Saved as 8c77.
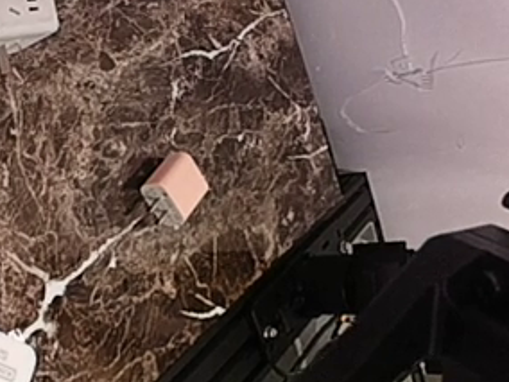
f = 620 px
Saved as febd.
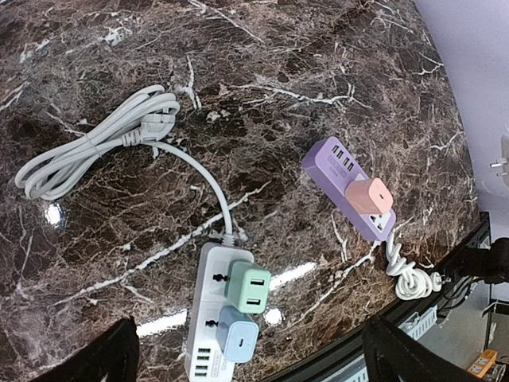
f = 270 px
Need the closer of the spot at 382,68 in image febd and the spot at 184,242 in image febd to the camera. Between the spot at 382,68 in image febd and the spot at 184,242 in image febd, the lens is nearest to the spot at 184,242 in image febd.
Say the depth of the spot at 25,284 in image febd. The spot at 25,284 in image febd appears at a camera distance of 0.212 metres.
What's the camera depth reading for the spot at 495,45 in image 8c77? The picture puts the spot at 495,45 in image 8c77 at a depth of 0.659 metres.
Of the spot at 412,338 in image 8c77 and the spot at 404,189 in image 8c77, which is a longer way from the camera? Given the spot at 412,338 in image 8c77 and the spot at 404,189 in image 8c77, the farther one from the lens is the spot at 404,189 in image 8c77.
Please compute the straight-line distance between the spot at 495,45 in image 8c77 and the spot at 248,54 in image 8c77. The Euclidean distance from the spot at 495,45 in image 8c77 to the spot at 248,54 in image 8c77 measures 0.284 metres.
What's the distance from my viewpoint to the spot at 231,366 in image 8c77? From the lens, the spot at 231,366 in image 8c77 is about 0.545 metres away.
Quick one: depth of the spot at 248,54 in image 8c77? The range from the camera to the spot at 248,54 in image 8c77 is 0.620 metres.
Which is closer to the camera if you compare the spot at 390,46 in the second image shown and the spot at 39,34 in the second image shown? Out of the spot at 390,46 in the second image shown and the spot at 39,34 in the second image shown, closest to the camera is the spot at 39,34 in the second image shown.
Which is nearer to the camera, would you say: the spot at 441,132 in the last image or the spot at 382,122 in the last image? From the camera's viewpoint, the closer of the spot at 441,132 in the last image and the spot at 382,122 in the last image is the spot at 382,122 in the last image.
